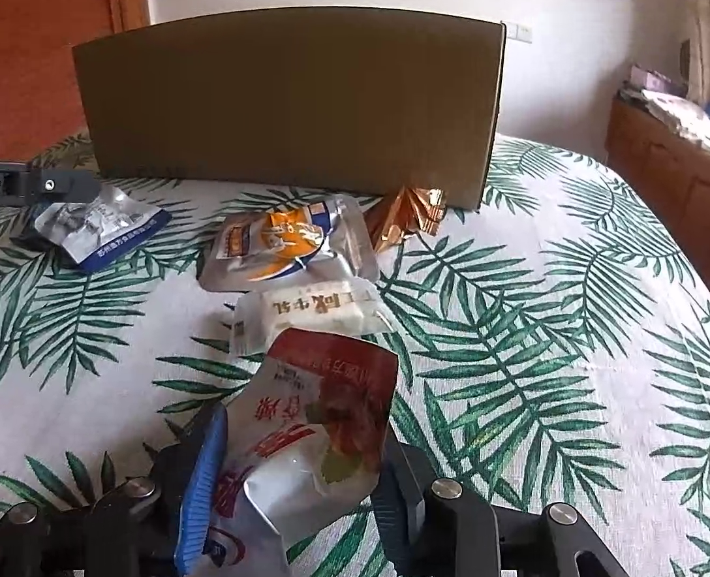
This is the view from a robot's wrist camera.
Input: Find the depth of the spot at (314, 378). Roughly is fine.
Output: Approximately 5 in.
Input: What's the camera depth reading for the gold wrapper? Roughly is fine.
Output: Approximately 8 in.
